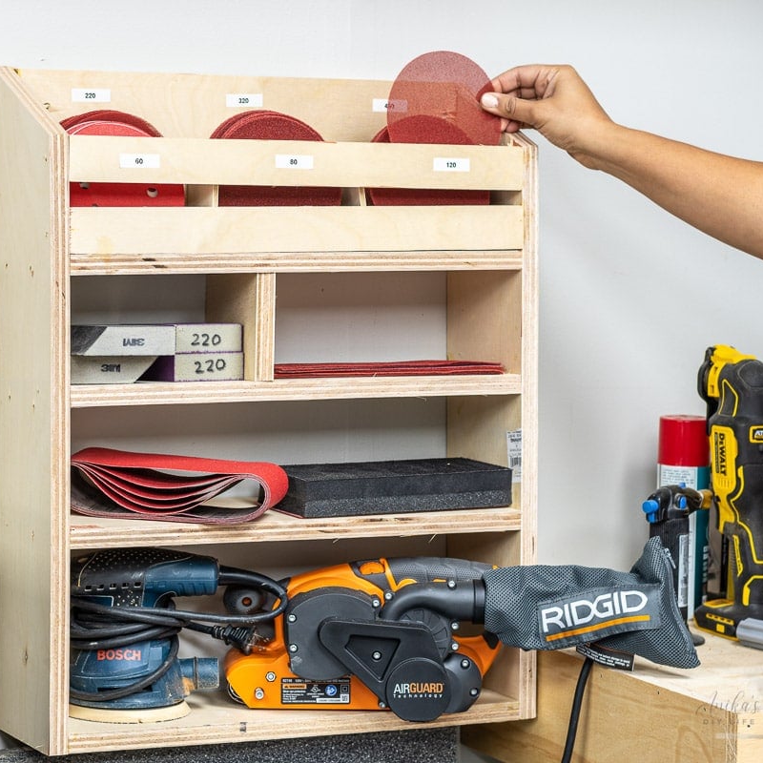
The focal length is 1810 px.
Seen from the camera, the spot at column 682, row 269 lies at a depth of 2.24 meters.
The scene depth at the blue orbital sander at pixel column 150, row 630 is 1.86 meters.
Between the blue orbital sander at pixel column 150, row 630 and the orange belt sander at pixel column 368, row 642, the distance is 0.22 meters.
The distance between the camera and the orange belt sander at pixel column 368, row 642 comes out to 1.84 meters.
